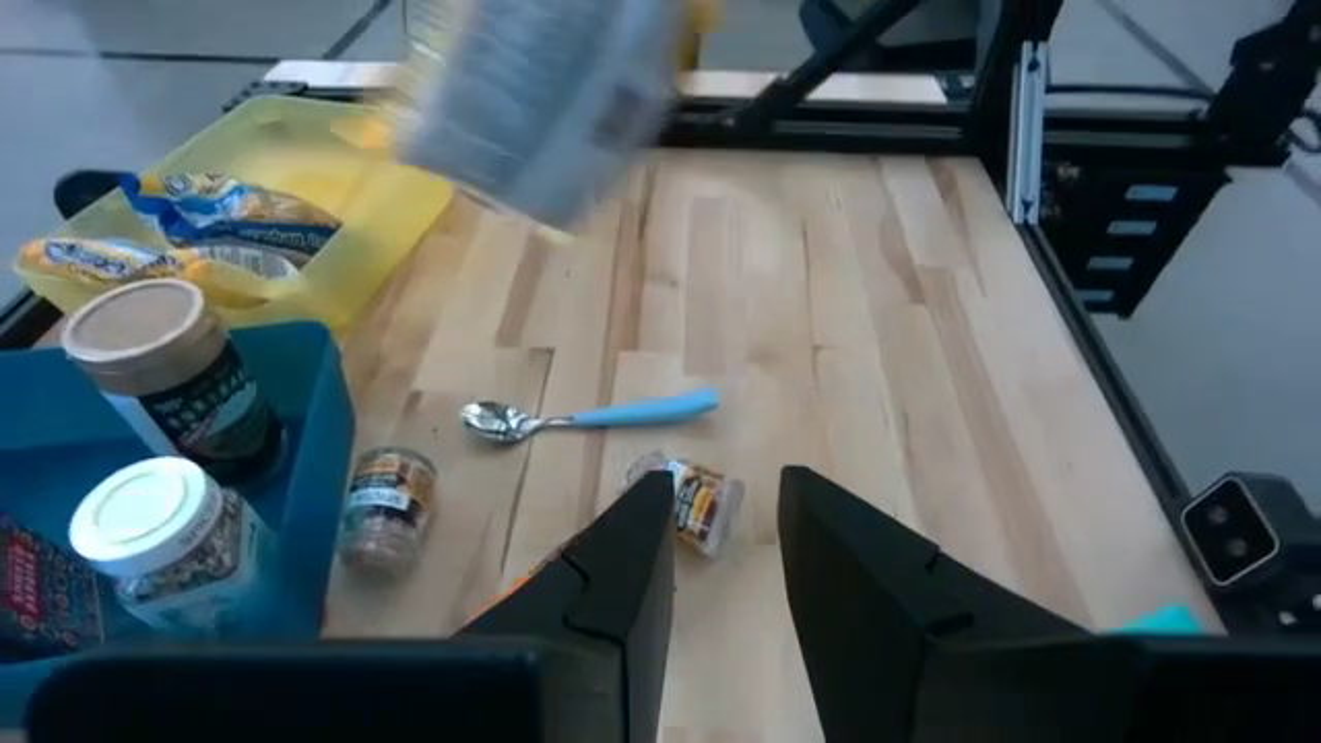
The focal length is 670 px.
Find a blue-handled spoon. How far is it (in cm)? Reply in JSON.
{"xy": [498, 422], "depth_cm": 39.8}
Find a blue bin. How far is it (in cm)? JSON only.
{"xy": [67, 440], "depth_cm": 39.5}
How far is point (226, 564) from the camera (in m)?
0.26
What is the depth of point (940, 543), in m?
0.36
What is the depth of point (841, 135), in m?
0.63
